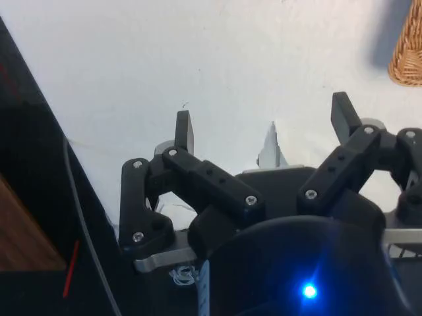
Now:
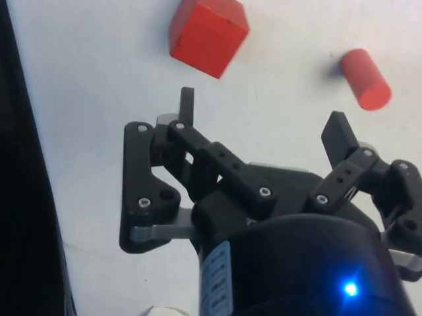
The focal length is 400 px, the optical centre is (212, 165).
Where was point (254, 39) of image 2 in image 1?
out of view
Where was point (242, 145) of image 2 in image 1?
[170, 41]
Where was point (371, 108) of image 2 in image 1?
out of view
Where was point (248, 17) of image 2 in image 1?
out of view
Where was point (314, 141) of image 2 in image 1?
[226, 27]
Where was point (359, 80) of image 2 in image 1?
out of view
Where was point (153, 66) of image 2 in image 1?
out of view
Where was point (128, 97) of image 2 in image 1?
[68, 14]
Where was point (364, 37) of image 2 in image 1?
out of view
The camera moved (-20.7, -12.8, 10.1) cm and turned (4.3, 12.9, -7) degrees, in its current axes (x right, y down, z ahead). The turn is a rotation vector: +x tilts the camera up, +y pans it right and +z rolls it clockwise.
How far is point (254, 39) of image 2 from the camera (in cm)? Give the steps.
Match in image 1: out of view, so can't triangulate
Depth ≈ 37.7 cm
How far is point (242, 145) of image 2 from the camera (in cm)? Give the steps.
Match in image 1: (170, 41)
Lens distortion: small
With the camera's turn undone = (170, 41) rotated by (-4.3, -12.9, 7) degrees = (92, 59)
Shift in x = 92 - 242 = -150 px
Pixels from centre = 92 - 212 = -120 px
Depth = (focal length * move right - pixels from centre * move ahead) / shift = (400 * (-20.7) - (-120) * 10.1) / (-150) = (-8280 - (-1212)) / (-150) = -7068 / (-150) = 47.1 cm
